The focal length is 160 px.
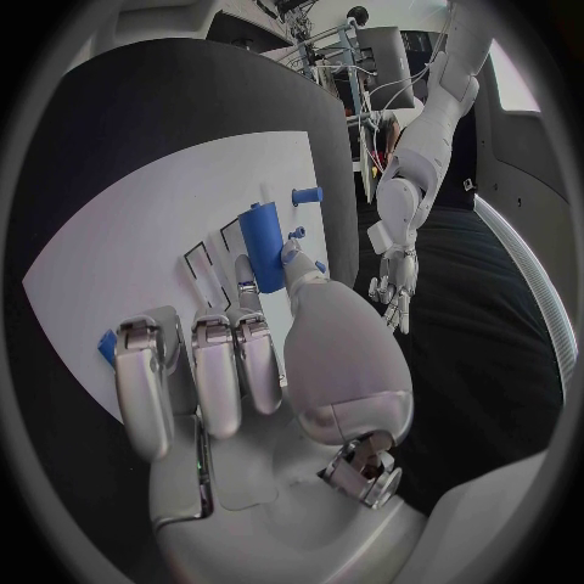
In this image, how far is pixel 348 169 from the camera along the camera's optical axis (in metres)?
0.49

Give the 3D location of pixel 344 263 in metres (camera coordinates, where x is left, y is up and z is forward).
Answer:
(-0.190, 0.075, 0.523)

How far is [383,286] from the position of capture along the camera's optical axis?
352 mm

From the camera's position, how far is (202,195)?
12.5 cm

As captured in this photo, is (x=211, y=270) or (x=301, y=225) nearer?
(x=211, y=270)

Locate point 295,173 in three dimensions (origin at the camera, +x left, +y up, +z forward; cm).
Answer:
(-1.1, 14.8, 23.1)

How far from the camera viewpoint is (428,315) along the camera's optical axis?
0.74 meters

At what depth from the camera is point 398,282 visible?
0.32m

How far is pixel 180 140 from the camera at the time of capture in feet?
0.33

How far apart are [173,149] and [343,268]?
19.81 inches

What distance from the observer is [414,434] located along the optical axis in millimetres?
429

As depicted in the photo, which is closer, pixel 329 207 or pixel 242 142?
pixel 242 142

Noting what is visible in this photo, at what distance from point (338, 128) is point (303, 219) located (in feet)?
1.21

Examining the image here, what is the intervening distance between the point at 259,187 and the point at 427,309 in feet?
3.50

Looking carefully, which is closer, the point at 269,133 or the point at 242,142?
the point at 242,142

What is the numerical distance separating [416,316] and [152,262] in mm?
1083

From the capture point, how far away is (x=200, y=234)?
0.13m

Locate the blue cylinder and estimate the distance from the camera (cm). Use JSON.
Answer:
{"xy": [262, 250], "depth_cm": 13.0}
